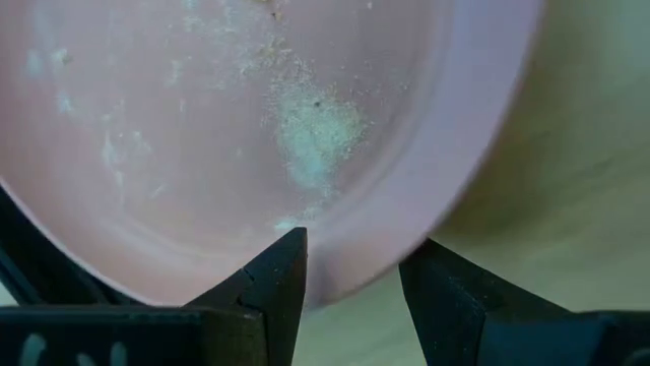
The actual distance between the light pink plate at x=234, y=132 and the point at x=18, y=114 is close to 10.0 cm.
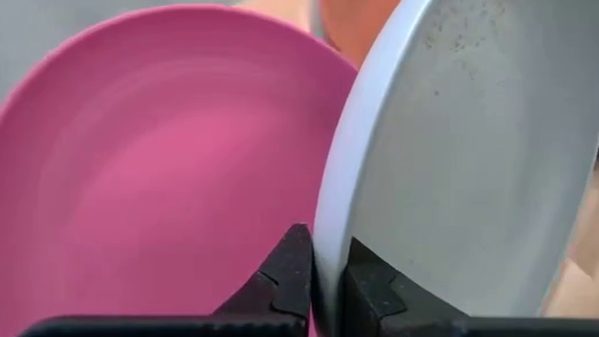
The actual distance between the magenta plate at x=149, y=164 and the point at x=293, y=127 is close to 7.6 cm.
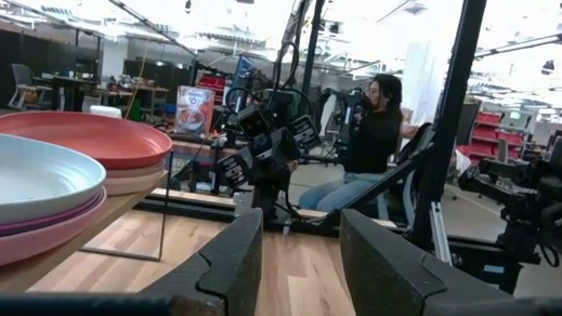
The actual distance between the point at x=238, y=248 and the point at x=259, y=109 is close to 55.1 cm.
